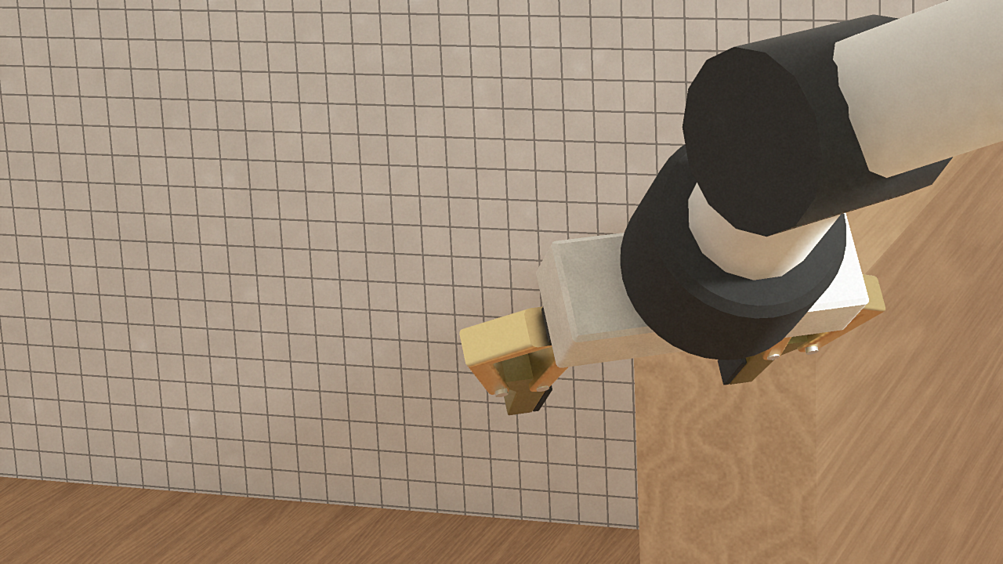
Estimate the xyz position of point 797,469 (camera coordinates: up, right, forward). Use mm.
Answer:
(-121, 191, 1568)

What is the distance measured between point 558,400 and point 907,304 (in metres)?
1.132

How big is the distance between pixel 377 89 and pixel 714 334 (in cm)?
208.9

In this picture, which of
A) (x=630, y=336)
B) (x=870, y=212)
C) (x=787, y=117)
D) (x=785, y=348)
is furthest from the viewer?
(x=870, y=212)

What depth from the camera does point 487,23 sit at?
2.759m

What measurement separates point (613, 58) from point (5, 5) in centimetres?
76.3

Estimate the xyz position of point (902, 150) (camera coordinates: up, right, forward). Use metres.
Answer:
(0.036, 0.109, 0.659)

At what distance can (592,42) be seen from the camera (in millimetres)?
2727

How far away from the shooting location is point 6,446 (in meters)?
3.132

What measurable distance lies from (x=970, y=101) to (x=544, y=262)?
0.656 ft

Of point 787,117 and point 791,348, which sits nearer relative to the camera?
point 787,117

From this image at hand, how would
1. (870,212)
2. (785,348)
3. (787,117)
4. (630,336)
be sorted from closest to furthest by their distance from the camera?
(787,117)
(630,336)
(785,348)
(870,212)

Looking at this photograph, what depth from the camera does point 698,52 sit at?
269.2 centimetres

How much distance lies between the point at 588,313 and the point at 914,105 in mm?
167

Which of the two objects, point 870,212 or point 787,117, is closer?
point 787,117

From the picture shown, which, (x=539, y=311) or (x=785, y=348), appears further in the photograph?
(x=785, y=348)

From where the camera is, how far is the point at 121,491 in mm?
3079

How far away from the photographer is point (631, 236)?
30.44 inches

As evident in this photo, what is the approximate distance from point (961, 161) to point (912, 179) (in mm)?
1247

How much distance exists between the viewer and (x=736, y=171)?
68.0 centimetres

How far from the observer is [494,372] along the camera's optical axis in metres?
0.828

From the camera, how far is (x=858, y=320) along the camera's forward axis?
857 millimetres

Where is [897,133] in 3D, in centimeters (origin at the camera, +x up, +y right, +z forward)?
(4.0, 10.7, 65.4)
